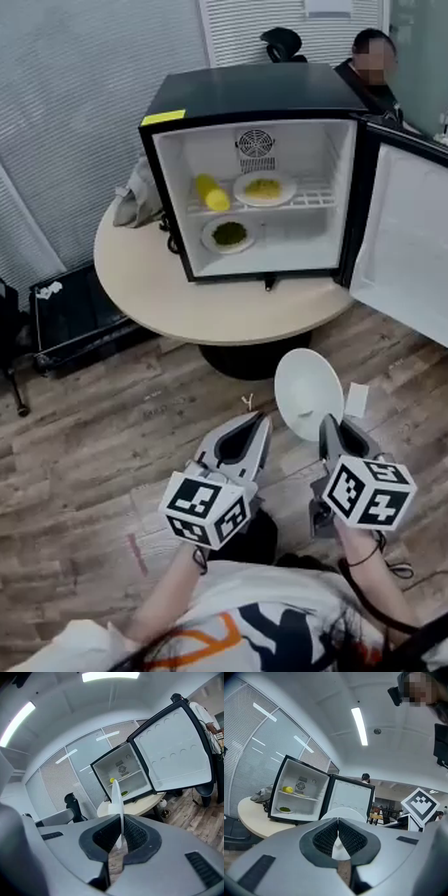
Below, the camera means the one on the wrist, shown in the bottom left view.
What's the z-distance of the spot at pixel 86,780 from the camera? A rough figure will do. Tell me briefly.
Depth: 159 centimeters.
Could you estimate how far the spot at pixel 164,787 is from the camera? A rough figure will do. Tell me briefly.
34 centimeters or so.
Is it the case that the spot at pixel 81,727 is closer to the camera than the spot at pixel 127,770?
No.
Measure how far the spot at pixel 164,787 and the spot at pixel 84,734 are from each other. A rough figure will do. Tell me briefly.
209 centimeters
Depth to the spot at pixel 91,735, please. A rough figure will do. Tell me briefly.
That's 154 centimeters.
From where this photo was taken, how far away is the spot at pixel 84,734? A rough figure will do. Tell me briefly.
I'd estimate 150 centimeters.
